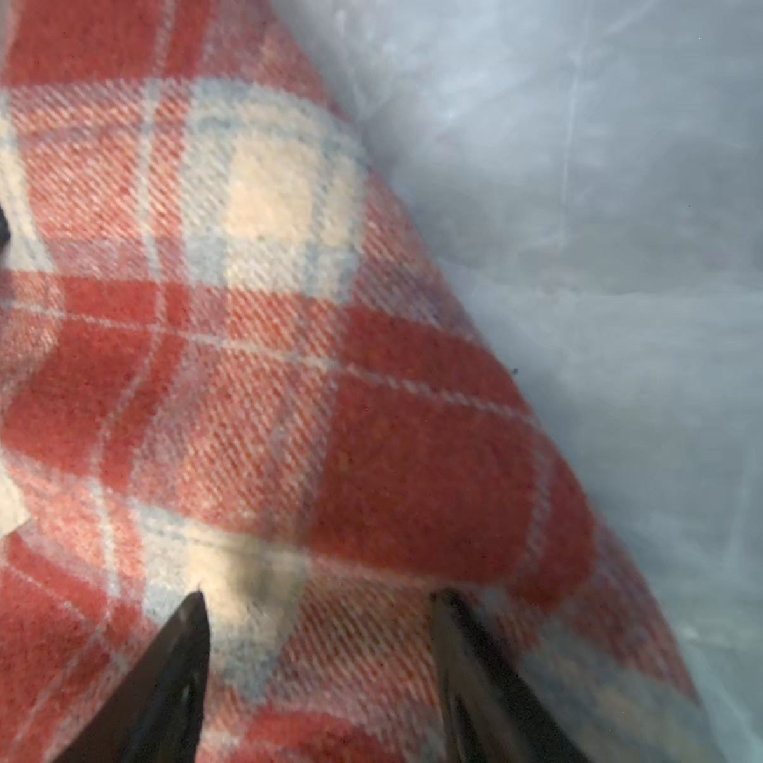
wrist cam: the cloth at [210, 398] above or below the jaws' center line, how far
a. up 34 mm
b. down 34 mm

a. up 34 mm

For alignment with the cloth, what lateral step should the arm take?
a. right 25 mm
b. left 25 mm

b. left 25 mm

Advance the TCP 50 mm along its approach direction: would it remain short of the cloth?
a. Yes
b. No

b. No

